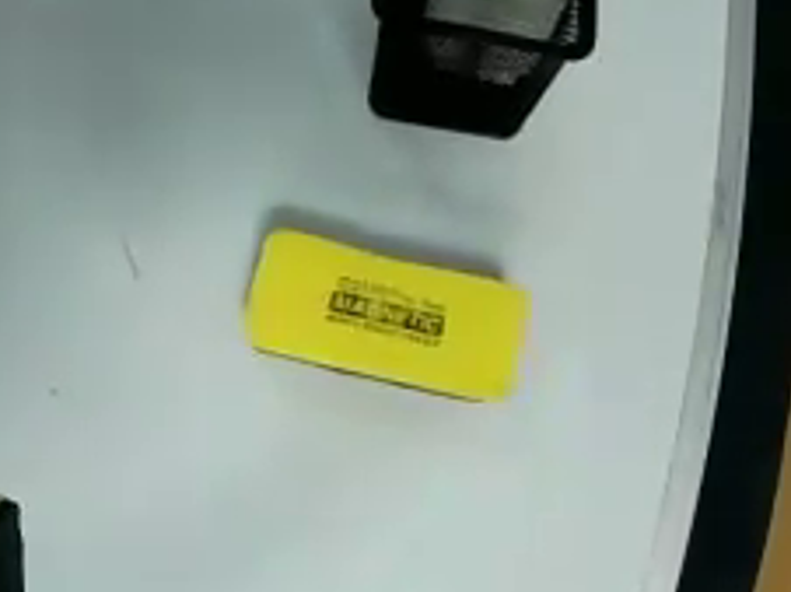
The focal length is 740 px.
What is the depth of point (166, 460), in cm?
28.4
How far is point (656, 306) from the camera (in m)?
0.33
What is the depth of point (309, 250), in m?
0.29
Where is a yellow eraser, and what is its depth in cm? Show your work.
Location: (330, 303)
Edge pixels: (255, 286), (520, 350)
Size in pixels = √((520 − 255)² + (350 − 286)²) = 273 px
Real size ≈ 10.8 cm
Depth = focal length × real size / size in pixels = 740 × 10.8 / 273 = 29.3 cm
